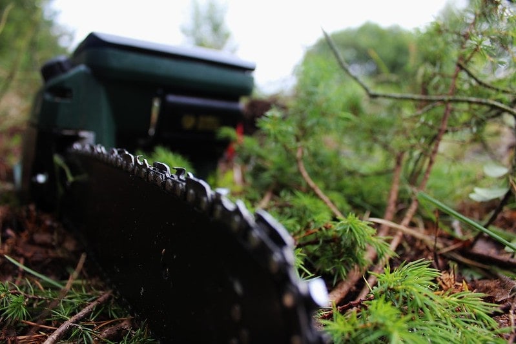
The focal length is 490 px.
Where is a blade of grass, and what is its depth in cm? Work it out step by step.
Position in the image: (34, 272)
Edges: (4, 256), (63, 287)
Size in pixels = √((63 − 4)² + (287 − 256)²) = 67 px
True size ≈ 4.9 cm
Distance from the camera = focal length × true size / size in pixels = 490 × 4.9 / 67 = 35.8 cm
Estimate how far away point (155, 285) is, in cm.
29.6
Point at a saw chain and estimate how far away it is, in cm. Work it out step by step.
Position in the image: (188, 252)
Edges: (66, 162), (322, 341)
Size in pixels = √((322 − 66)² + (341 − 162)²) = 312 px
True size ≈ 16.8 cm
Distance from the camera = focal length × true size / size in pixels = 490 × 16.8 / 312 = 26.4 cm
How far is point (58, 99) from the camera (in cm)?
46.7
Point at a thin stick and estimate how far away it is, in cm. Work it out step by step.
Position in the image: (61, 293)
Edges: (30, 334), (85, 253)
Size in pixels = √((85 − 30)² + (334 − 253)²) = 98 px
True size ≈ 7.0 cm
Distance from the camera = focal length × true size / size in pixels = 490 × 7.0 / 98 = 35.0 cm
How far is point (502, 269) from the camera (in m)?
0.371
